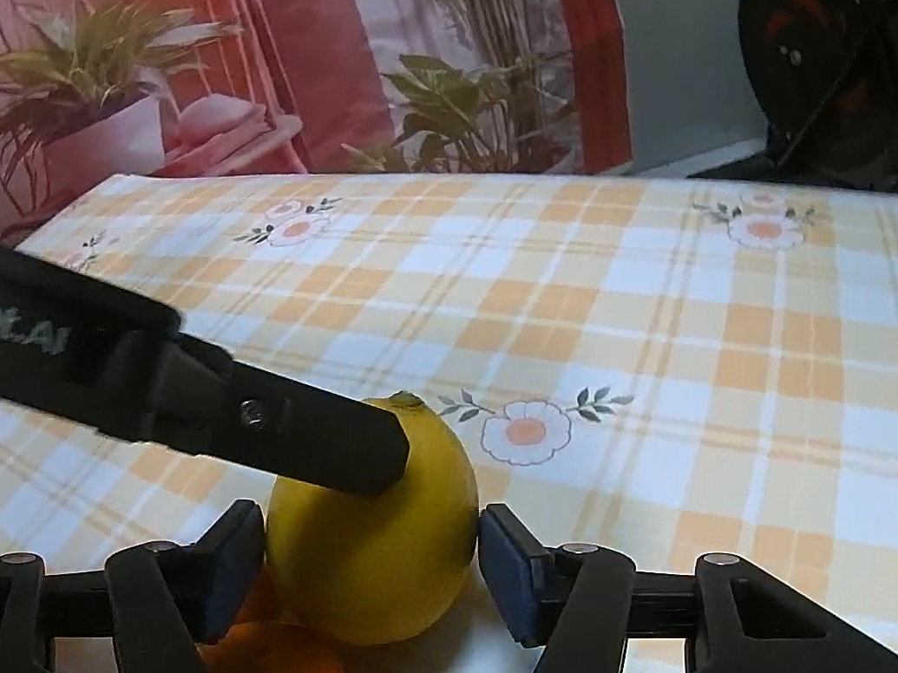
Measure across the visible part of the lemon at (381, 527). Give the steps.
Real size ~ 5.1 cm
Opposite edges: (289, 610), (465, 453)
Size in the image = sqrt((465 - 289)**2 + (610 - 453)**2) = 236 px
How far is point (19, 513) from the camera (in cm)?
26.0
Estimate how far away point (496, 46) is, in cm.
76.1
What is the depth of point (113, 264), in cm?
44.2
